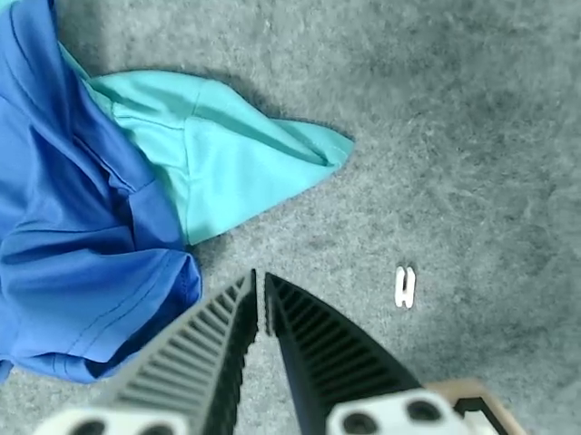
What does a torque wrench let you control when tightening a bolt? It lets you control how much turning force is applied to the bolt.
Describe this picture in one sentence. A gripper with dark ribbed fingers is above a mottled grey surface, with blue and teal cloth on the left and a small white clip-like object on the right.
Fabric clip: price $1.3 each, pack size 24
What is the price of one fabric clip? $1.3
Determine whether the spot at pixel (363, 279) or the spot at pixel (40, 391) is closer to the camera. spot at pixel (363, 279)
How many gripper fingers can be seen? Two
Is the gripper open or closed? Nearly closed
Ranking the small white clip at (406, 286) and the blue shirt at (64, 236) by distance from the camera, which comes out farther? small white clip
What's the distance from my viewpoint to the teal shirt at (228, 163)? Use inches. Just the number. 8.3
